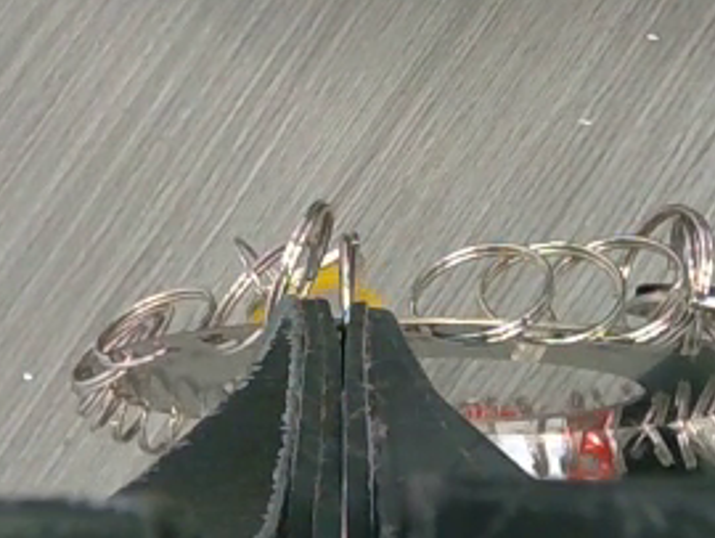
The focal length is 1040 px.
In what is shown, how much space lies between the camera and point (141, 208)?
1.199 feet

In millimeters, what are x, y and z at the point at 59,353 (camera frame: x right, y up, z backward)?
(-103, -29, -362)

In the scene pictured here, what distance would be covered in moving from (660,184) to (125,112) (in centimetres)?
19.1

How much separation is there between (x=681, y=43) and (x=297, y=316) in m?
0.226

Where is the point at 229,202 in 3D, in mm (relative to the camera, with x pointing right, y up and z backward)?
(-44, 23, -355)

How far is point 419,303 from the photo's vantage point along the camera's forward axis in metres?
0.323

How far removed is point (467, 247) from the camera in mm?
323

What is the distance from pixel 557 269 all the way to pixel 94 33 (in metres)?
0.200

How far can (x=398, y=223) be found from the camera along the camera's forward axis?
33.3cm

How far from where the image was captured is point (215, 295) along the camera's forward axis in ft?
1.139

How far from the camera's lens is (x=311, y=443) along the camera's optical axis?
0.092 m

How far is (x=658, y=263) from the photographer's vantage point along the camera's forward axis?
0.304m

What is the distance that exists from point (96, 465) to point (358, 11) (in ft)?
0.577

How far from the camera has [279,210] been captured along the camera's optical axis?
1.142ft

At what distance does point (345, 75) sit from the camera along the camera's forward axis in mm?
352

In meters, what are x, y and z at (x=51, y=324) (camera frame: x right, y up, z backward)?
(-0.107, -0.019, -0.366)
